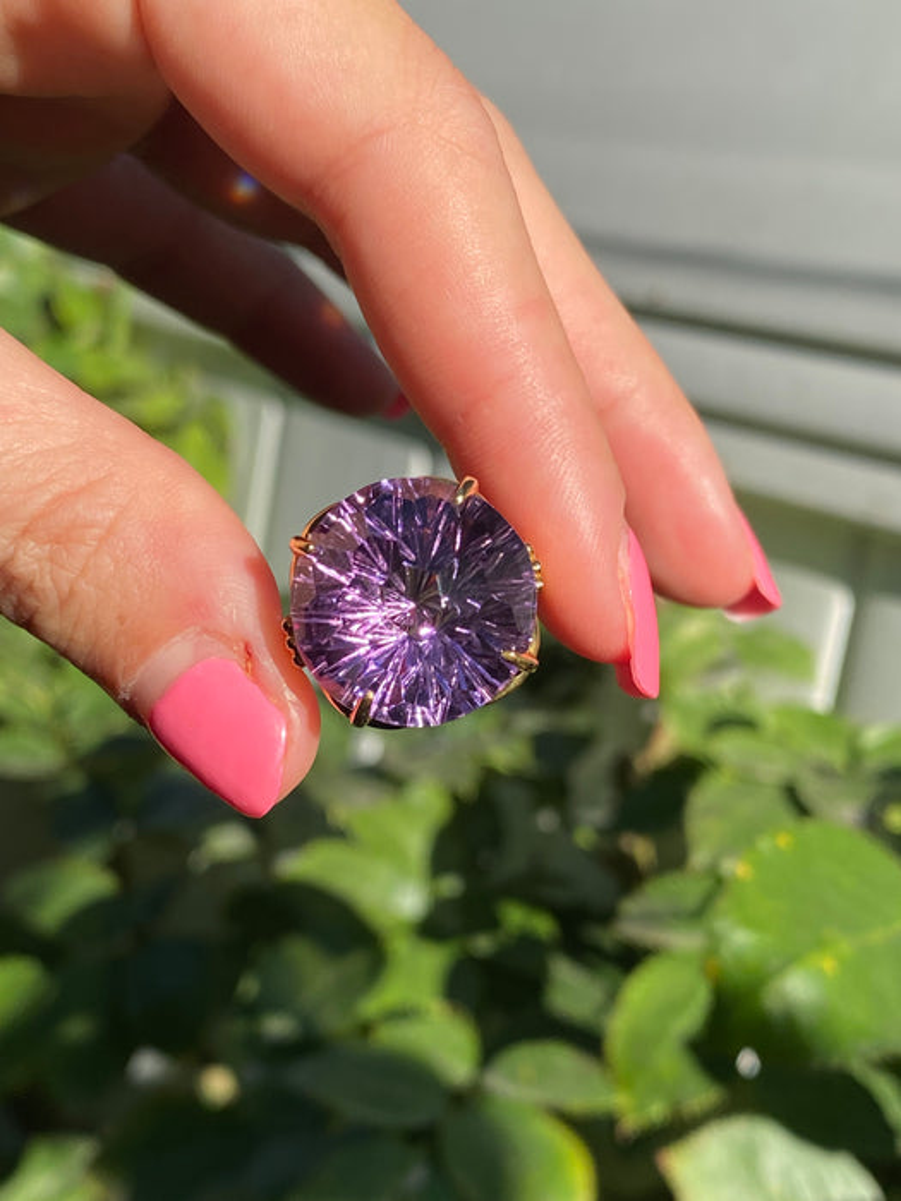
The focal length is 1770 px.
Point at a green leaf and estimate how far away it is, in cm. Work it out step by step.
Position in the image: (661, 1042)
Opposite edges: (653, 1126), (668, 953)
Span in pixels = √((668 - 653)² + (1126 - 953)²) = 174 px
Real span ≈ 3.2 cm
Depth = focal length × real span / span in pixels = 1770 × 3.2 / 174 = 32.6 cm
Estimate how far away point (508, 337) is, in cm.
32.0
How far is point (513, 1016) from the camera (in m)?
0.392
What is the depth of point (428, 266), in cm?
31.7
